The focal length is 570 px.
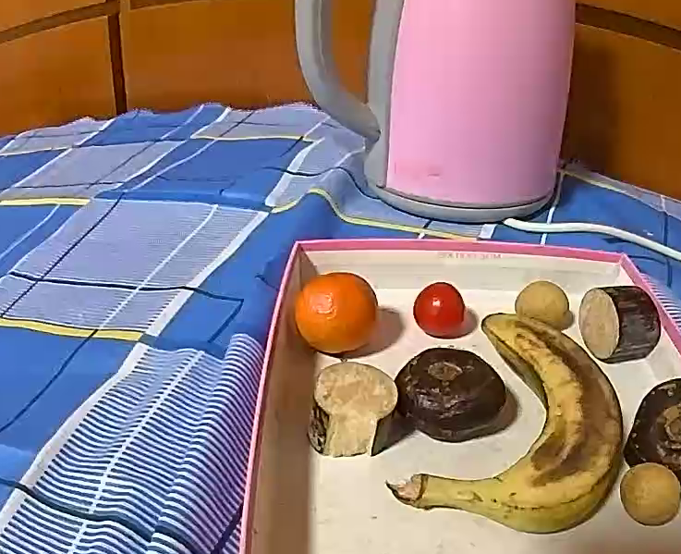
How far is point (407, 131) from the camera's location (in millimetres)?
374

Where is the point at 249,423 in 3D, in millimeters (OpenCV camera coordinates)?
(-37, 56, 220)

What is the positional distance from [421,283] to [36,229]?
33.9cm

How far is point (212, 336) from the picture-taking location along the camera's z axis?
0.963 ft

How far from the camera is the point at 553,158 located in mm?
395

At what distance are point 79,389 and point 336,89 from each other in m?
0.24

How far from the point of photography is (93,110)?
0.76 metres

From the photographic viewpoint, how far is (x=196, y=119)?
645 mm

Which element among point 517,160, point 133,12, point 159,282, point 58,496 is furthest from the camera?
point 133,12

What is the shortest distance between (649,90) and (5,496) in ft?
1.85

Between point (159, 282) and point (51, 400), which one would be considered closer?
point (51, 400)

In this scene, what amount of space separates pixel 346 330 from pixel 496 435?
0.08m

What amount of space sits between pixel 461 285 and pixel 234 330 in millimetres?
124

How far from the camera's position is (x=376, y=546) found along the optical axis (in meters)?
0.18

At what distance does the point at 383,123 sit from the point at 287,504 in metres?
0.27

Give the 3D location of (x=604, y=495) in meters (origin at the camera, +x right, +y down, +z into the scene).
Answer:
(0.097, 0.078, 0.181)

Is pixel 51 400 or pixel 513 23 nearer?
pixel 51 400

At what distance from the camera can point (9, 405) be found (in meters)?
0.26

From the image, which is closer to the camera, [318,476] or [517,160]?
[318,476]

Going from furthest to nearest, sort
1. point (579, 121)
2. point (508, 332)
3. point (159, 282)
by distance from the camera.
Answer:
1. point (579, 121)
2. point (159, 282)
3. point (508, 332)

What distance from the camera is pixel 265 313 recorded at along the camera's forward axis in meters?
0.27

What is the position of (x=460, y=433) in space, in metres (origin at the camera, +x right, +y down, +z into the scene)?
(0.046, 0.060, 0.211)

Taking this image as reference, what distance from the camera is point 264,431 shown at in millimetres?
197
